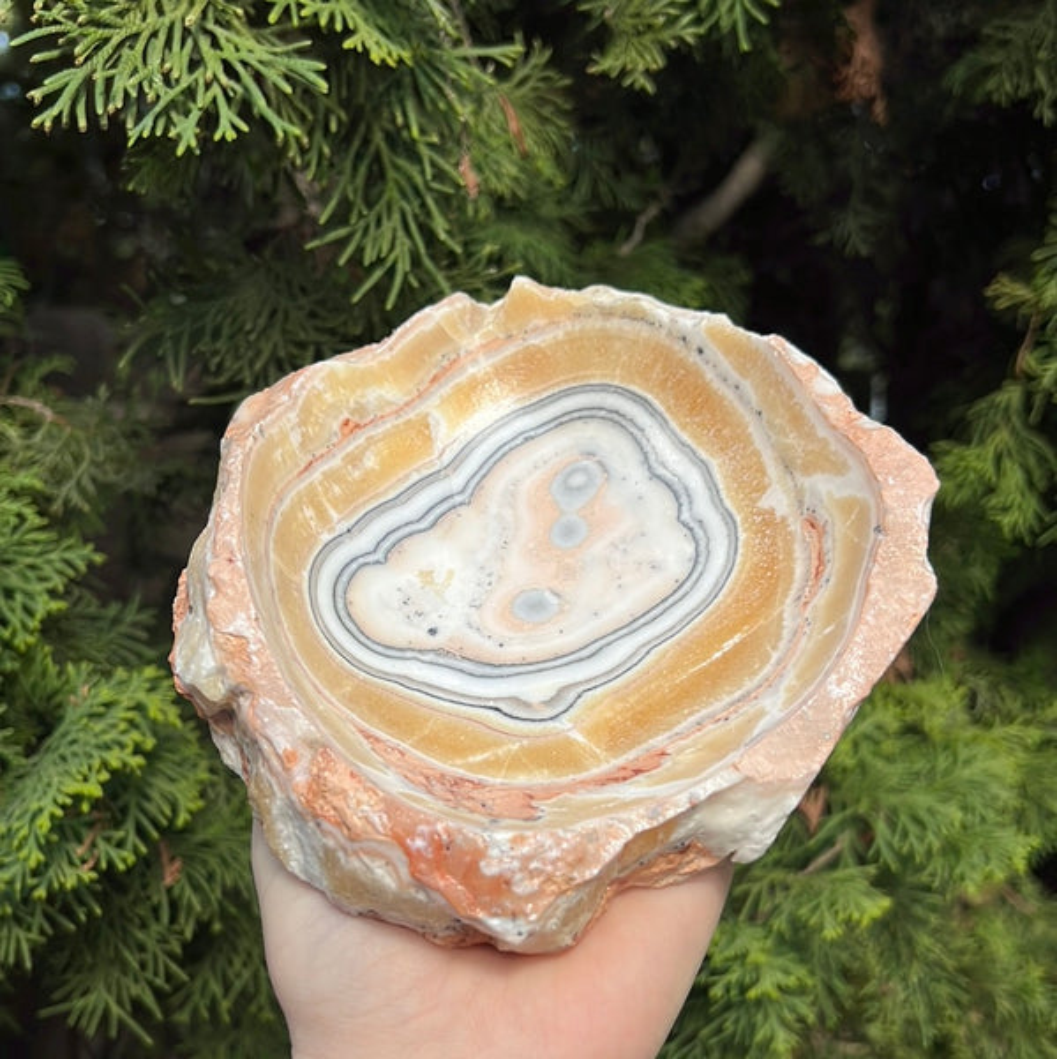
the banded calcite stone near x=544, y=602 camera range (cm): 34.2
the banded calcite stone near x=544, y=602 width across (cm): 15.0
